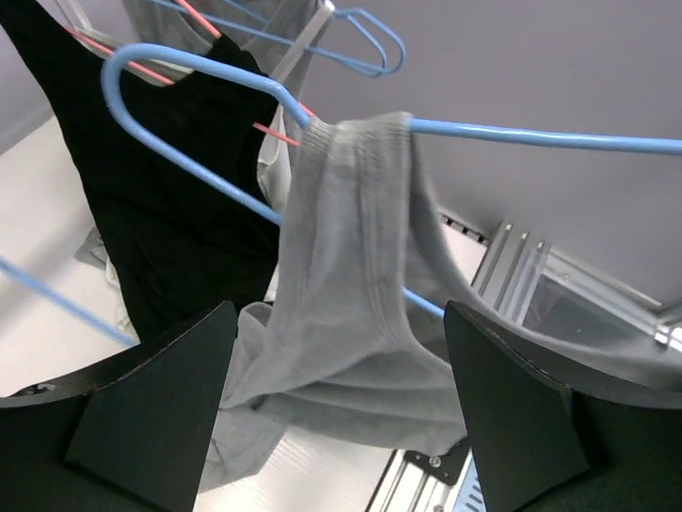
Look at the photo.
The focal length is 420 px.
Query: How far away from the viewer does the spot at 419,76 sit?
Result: About 56.4 centimetres.
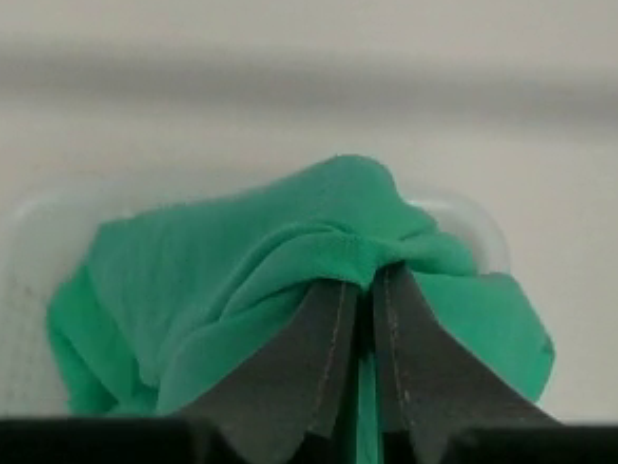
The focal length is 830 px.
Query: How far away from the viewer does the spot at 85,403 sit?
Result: About 46.4 centimetres.
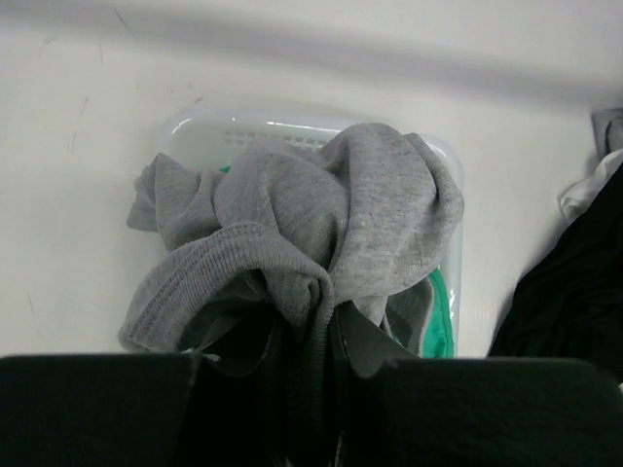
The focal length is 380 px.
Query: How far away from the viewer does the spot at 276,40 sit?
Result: About 42.4 centimetres.
